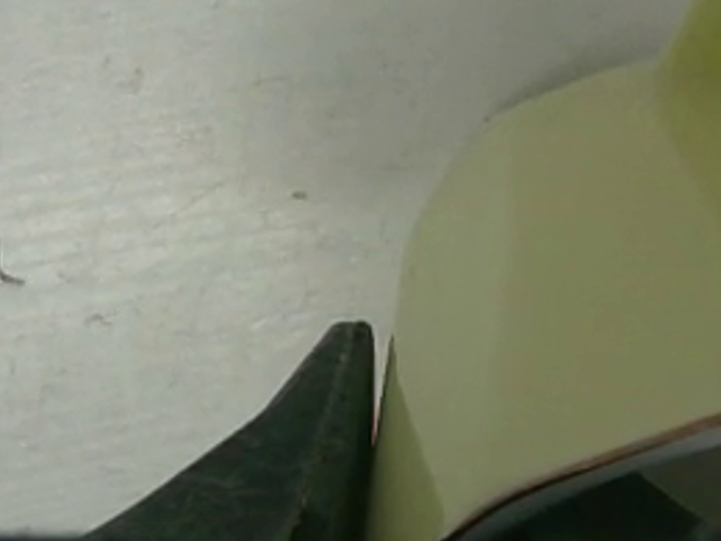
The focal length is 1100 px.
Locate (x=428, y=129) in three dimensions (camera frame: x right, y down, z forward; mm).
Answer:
(12, -24, 187)

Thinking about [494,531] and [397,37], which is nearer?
[494,531]

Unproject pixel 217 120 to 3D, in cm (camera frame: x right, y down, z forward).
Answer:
(-2.4, -2.5, 18.6)

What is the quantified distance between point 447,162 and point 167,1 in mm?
54

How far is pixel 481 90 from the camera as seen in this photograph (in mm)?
185

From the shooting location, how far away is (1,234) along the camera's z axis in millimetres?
195

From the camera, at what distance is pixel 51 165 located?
0.19 metres

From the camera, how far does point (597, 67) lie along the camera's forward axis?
18.3 cm

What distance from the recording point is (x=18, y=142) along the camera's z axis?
18.8 cm

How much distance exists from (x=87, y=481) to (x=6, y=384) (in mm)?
25

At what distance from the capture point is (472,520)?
84 mm

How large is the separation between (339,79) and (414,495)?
103 millimetres

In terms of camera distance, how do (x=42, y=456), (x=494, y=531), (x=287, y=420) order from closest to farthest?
1. (x=494, y=531)
2. (x=287, y=420)
3. (x=42, y=456)

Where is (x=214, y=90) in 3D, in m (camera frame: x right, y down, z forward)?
(-0.024, -0.030, 0.184)

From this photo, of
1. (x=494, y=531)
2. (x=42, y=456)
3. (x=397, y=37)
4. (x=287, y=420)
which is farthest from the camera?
(x=42, y=456)

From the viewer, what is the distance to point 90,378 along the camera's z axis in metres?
0.21

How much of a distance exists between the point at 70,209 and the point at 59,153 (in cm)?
1.0

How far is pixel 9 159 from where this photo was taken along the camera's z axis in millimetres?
189

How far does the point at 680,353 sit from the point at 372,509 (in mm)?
37

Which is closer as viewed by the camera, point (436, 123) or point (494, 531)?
point (494, 531)

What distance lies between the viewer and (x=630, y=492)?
8.7 centimetres
